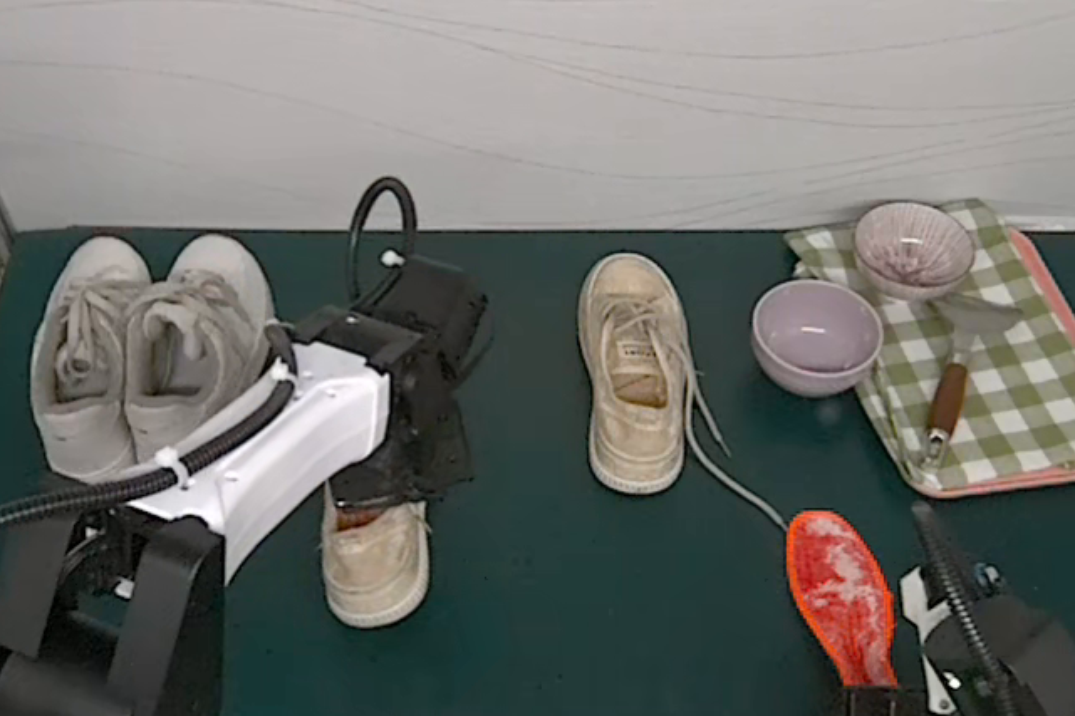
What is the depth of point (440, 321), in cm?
78.4
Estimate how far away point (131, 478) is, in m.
0.55
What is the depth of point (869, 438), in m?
1.07
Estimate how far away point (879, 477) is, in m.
1.07
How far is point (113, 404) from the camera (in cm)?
100.1
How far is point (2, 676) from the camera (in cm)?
53.3
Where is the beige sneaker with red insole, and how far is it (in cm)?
(631, 307), 107.9 cm
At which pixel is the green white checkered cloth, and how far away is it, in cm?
(1007, 409), 109.6 cm
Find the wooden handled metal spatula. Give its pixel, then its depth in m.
(971, 324), 1.136 m
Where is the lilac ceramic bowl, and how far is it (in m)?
(812, 336), 1.125 m
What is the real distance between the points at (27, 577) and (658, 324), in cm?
66.6
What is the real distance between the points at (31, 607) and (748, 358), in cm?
71.1
